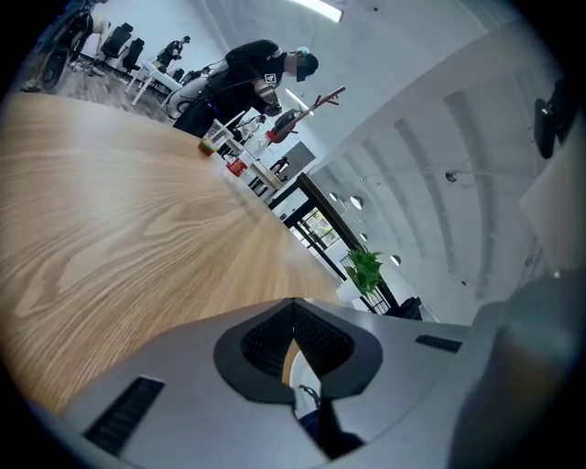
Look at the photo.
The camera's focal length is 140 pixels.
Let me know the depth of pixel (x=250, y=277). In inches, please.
Around 8.9 in.
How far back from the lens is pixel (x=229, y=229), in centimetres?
27.0 cm or so.
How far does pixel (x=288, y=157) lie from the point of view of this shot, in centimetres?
It's 484.7 cm away.
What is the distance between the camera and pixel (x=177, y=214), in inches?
Pixel (x=177, y=214) sits about 6.8 in away.
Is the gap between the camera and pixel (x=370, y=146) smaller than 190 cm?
Nope
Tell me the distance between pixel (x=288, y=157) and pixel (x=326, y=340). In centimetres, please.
My estimate is 560.9 cm.
